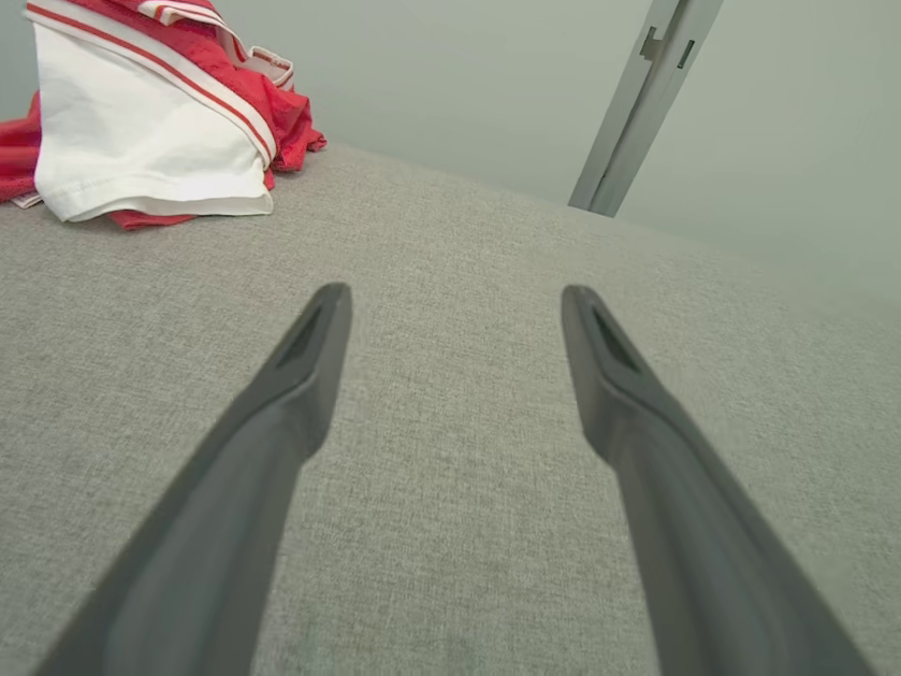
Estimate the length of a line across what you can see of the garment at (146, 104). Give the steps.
Actual size ≈ 19.9 cm
Edge pixels: (40, 83), (324, 141)
Size in pixels = √((324 − 40)² + (141 − 83)²) = 290 px
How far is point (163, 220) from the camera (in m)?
0.29
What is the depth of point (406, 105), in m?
0.71
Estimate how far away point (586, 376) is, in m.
0.09
